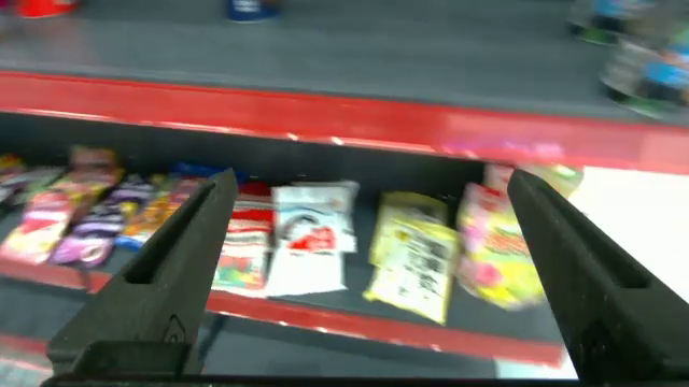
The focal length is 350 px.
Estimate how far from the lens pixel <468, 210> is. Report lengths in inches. 21.6 inches.
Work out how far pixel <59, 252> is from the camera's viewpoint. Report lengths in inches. 27.0 inches.
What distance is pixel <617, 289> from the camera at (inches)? 3.0 inches.
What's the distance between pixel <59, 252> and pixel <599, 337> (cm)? 86.4 centimetres.
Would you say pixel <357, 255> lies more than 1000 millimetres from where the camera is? No.
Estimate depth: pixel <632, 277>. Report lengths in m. 0.079 metres.
